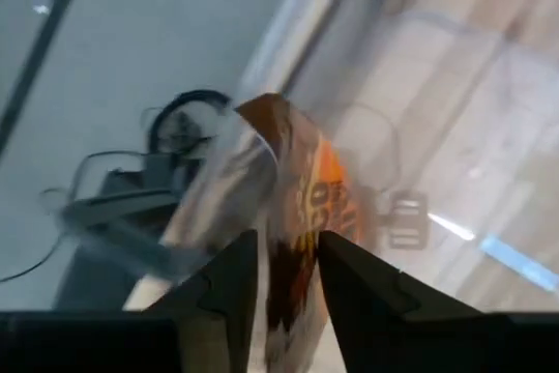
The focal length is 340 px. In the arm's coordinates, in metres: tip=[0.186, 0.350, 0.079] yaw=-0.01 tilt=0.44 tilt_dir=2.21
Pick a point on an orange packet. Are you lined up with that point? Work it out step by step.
Orange packet: at (303, 197)
Going straight down, the gripper lands at: (290, 247)
Error right in the image ≈ 0.008 m
Error up in the image ≈ 0.017 m
Image right, in the arm's axes = (cos(yaw), sin(yaw)) = (cos(-0.01), sin(-0.01)) = (1.000, -0.010)
Image up, in the arm's axes = (-sin(yaw), cos(yaw)) = (0.010, 1.000)
Move = error right × image right + error up × image up = 0.008 × (1.000, -0.010) + 0.017 × (0.010, 1.000) = (0.008, 0.017) m
Goal = tip + move = (0.186, 0.350) + (0.008, 0.017) = (0.194, 0.367) m
Distance to move = √(0.008² + 0.017²) = 0.019 m
Lined up (within 0.02 m)? 0.019 < 0.02, so yes
